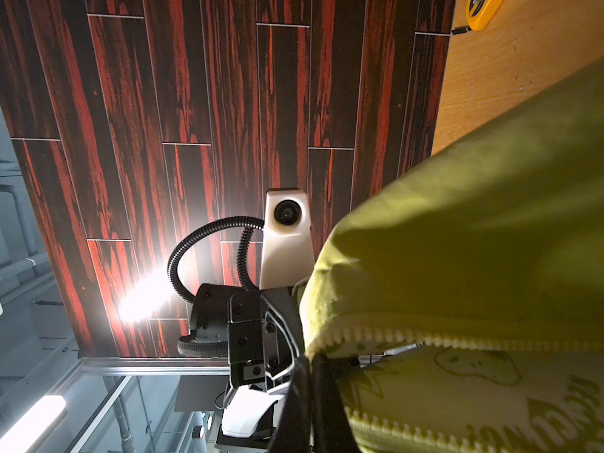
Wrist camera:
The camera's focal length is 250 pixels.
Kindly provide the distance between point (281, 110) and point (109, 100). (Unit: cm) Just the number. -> 37.7
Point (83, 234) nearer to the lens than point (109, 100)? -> no
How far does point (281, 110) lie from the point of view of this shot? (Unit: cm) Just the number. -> 57.4
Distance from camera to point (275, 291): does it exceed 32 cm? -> no
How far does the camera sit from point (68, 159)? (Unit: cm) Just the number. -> 60.6
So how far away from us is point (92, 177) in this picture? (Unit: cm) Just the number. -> 61.8
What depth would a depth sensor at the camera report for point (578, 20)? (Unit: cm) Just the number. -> 24.7
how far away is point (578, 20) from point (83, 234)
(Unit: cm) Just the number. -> 96.3
